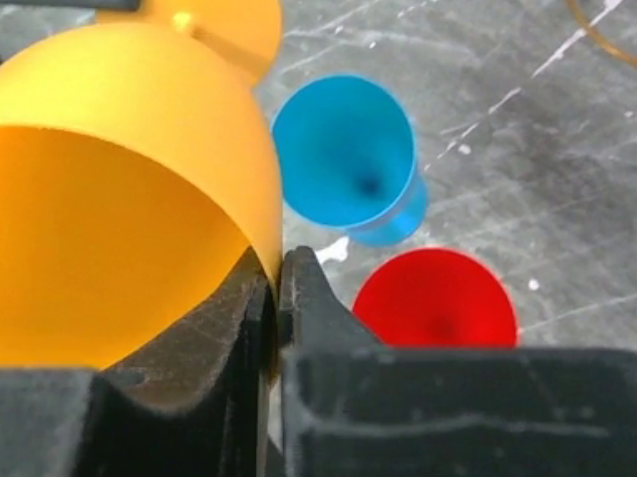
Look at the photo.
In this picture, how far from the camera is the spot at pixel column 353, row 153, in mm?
425 mm.
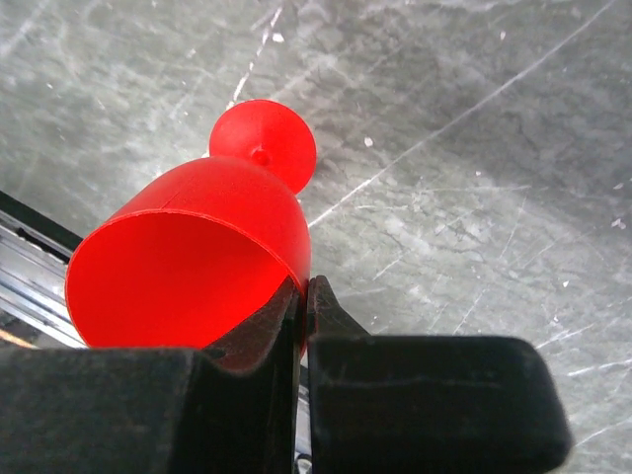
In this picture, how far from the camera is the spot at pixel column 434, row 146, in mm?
329 mm.
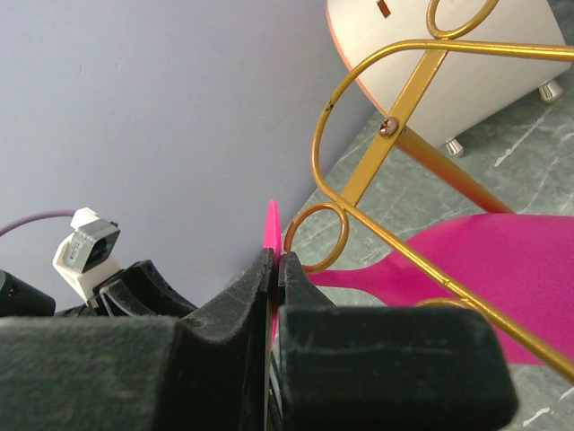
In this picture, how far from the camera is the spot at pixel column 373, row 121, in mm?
675 mm.
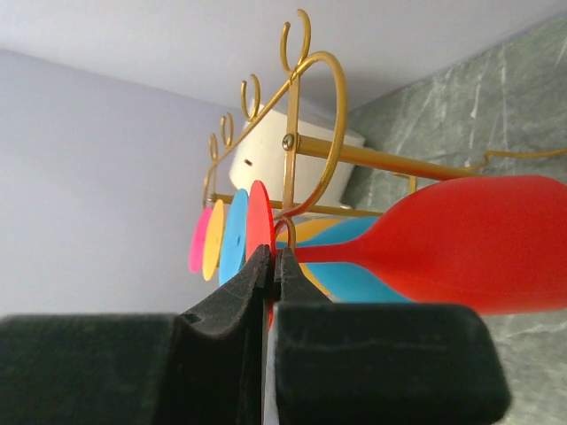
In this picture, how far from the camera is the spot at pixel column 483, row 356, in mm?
31 mm.
